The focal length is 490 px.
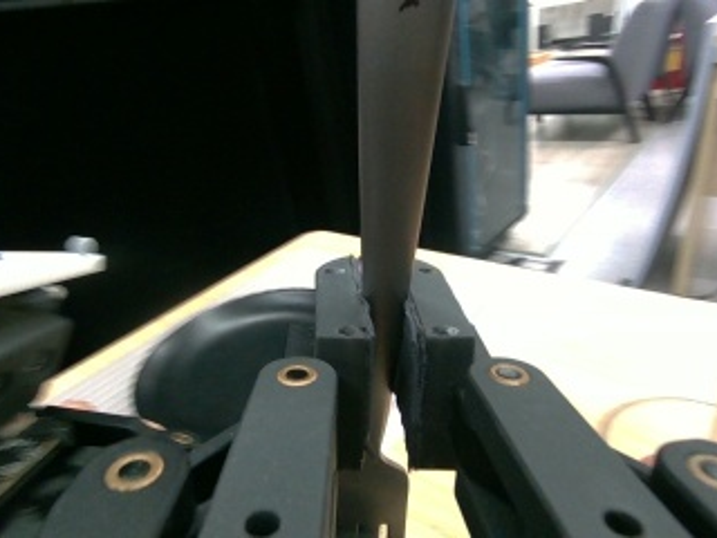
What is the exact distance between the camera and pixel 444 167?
4.913 feet

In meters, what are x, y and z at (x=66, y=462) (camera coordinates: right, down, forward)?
(-0.085, 0.056, 0.136)

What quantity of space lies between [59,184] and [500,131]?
143.0cm

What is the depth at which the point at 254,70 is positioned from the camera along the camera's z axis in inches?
53.15

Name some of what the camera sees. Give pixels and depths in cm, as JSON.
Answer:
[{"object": "flat silver knife", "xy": [399, 113], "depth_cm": 6.6}]

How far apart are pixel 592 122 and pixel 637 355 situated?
3613 millimetres

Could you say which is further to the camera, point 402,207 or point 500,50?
point 500,50

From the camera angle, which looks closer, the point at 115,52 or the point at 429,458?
the point at 429,458

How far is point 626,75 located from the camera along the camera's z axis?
293.4 centimetres

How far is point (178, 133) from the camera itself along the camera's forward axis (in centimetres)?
119.9

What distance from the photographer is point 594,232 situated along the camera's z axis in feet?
6.607

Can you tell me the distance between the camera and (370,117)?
0.068m

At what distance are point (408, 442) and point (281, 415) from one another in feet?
0.108

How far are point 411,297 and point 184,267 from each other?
1.287 metres

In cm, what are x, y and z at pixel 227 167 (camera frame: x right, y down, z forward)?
(-36.7, -28.5, 134.0)

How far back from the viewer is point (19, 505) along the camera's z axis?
0.119 metres

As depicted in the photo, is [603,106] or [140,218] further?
[603,106]

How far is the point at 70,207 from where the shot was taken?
40.38 inches
